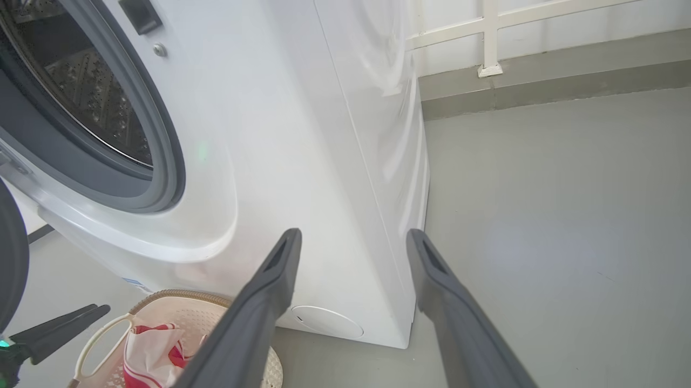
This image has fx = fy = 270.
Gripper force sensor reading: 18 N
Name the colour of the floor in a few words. Pale grey.
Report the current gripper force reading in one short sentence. The gripper force sensor reads 18 N.
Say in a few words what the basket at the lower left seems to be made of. Perforated plastic.
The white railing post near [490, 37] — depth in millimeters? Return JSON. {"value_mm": 753}
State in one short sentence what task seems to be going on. A robot seems to be moving laundry between a basket and a washing machine.
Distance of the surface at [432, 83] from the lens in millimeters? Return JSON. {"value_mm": 895}
